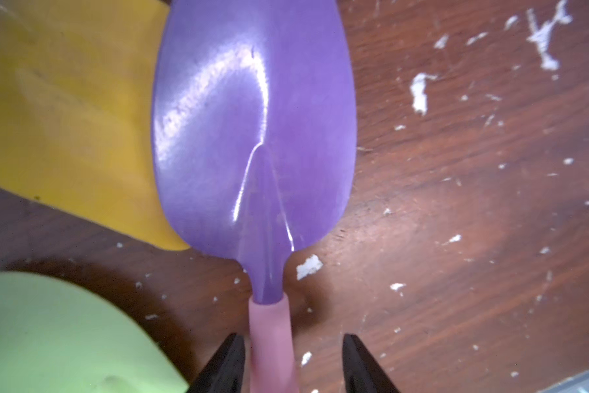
Rotate the picture 90 degrees anticlockwise: which edge, bottom or top, is the lime-green trowel seen at 44,333 now closer to?
a) bottom
b) top
a)
If the lime-green trowel seen at 44,333 rolls and bumps the matte pink handle, does the matte pink handle get pushed left or right as the camera sees it?
a) left
b) right
b)
